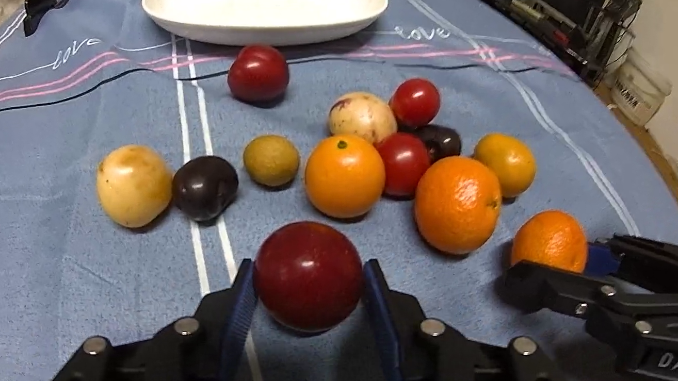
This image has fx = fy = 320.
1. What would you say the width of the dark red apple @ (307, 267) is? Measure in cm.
3.9 cm
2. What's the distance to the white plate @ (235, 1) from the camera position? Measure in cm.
30.5 cm
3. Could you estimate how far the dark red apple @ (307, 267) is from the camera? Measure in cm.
9.7 cm
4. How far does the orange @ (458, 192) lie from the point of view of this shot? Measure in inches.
4.8 in
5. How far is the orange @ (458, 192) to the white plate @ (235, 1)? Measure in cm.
31.3 cm
